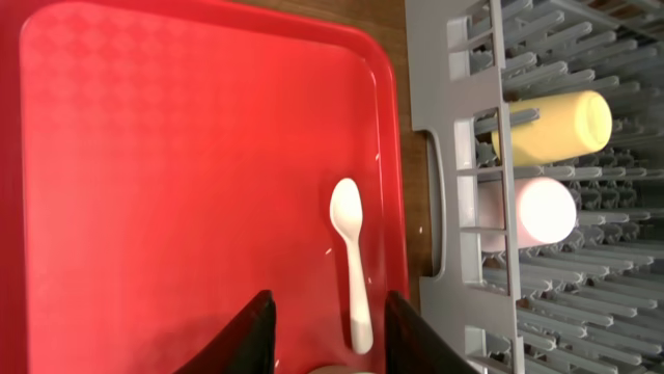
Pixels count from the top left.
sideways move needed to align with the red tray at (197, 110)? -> 103 millimetres to the left
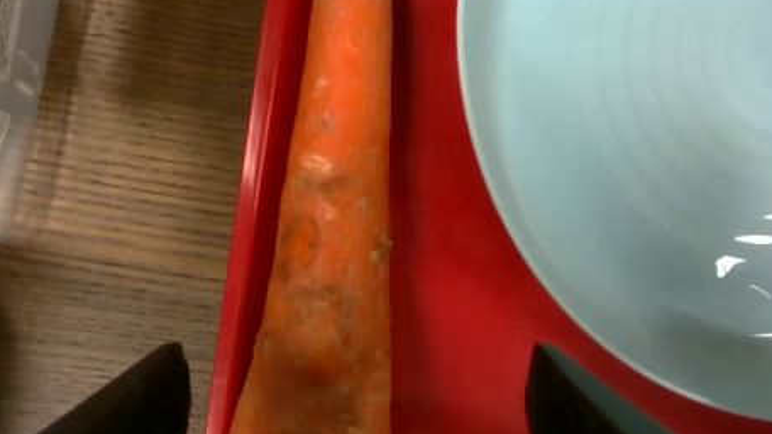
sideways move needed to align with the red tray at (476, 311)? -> 31 millimetres to the right
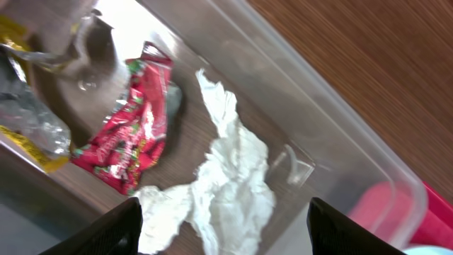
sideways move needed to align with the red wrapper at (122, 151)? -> 83 millimetres to the left
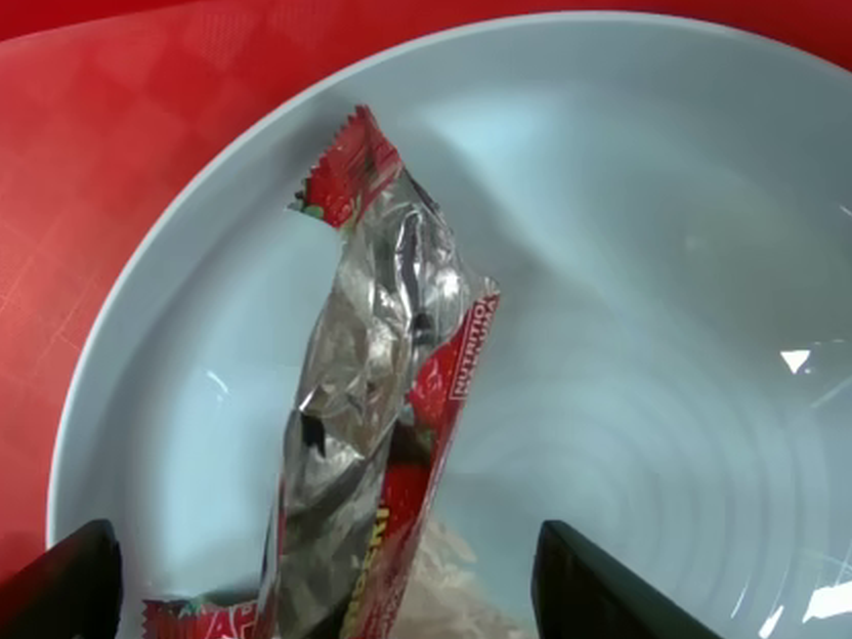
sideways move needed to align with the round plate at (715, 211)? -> 73 millimetres to the right
